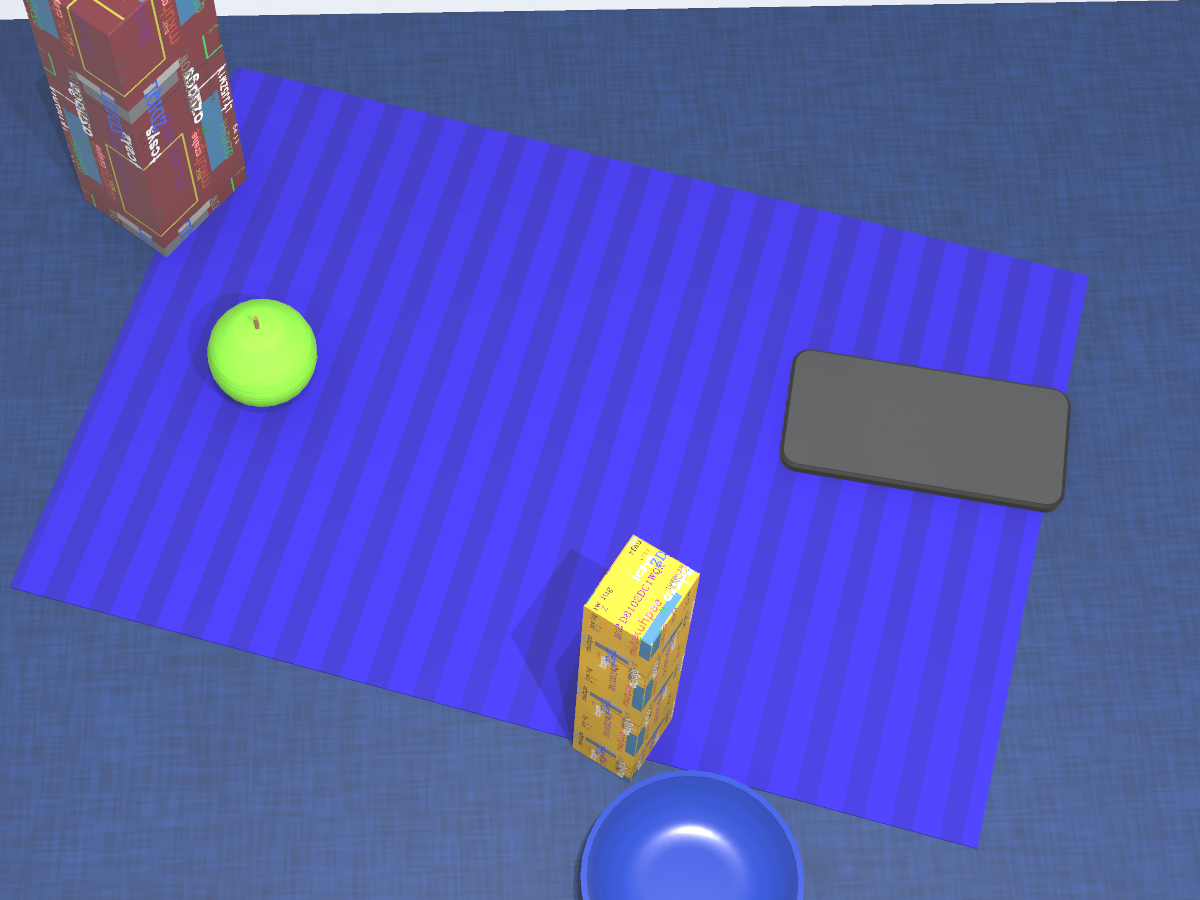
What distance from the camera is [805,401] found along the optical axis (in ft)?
4.04

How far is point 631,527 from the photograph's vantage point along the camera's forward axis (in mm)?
1199

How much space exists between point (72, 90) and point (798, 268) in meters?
0.43

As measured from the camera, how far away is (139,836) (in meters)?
1.11

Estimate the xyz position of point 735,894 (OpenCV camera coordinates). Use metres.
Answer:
(0.069, 0.227, 1.104)

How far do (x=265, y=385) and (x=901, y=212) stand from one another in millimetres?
398

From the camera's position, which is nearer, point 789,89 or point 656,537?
point 656,537

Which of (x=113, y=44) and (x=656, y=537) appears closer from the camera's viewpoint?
(x=113, y=44)

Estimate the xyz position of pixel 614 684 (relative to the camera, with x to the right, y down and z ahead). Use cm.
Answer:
(0.7, 11.1, 102.7)

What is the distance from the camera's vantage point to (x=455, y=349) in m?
1.25

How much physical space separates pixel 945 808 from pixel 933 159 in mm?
412

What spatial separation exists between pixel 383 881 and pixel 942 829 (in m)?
0.29

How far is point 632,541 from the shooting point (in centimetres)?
98.4

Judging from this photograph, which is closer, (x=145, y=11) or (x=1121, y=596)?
(x=145, y=11)

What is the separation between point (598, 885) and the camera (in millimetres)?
1092

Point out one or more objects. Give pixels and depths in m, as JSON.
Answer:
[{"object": "phone", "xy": [926, 430], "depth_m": 1.225}]

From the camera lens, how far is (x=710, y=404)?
1.24m

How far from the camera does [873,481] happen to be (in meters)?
1.21
